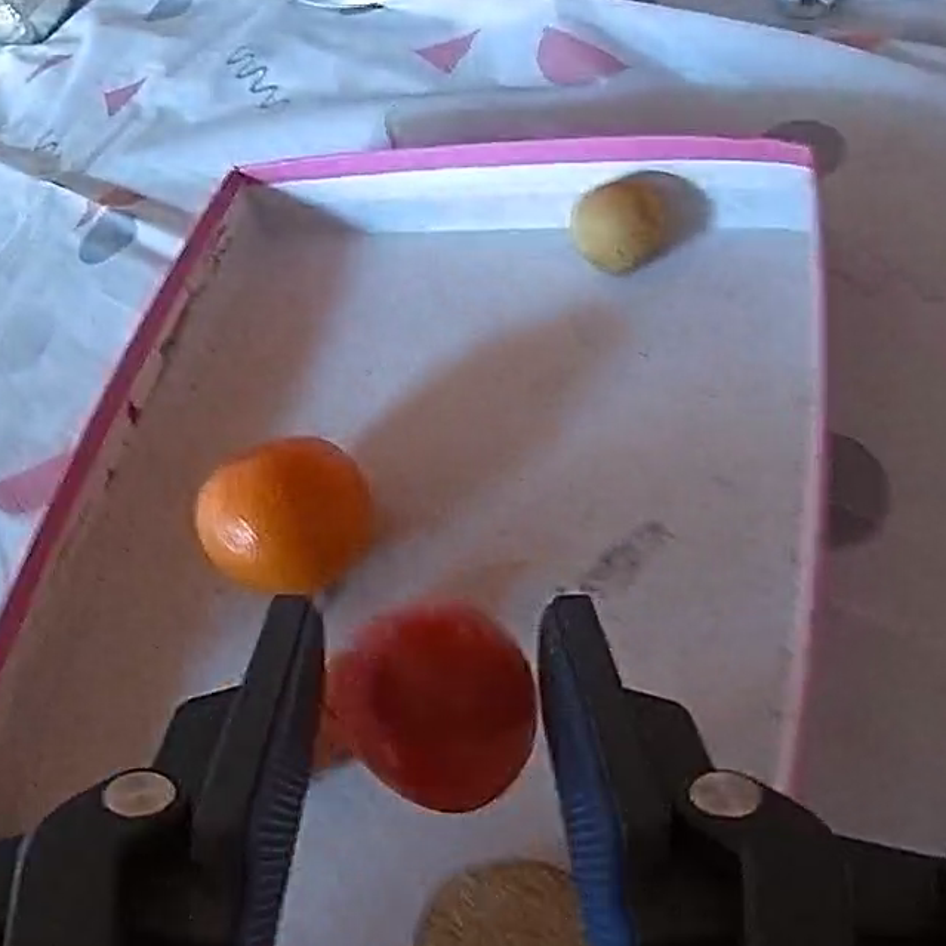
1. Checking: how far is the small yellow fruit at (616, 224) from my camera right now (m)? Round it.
roughly 0.24m
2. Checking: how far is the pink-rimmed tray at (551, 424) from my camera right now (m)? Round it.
roughly 0.23m
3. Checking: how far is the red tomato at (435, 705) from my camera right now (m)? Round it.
roughly 0.12m
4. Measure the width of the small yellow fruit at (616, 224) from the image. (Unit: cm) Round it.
roughly 3cm
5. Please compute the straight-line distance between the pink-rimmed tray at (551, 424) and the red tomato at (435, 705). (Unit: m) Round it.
roughly 0.12m
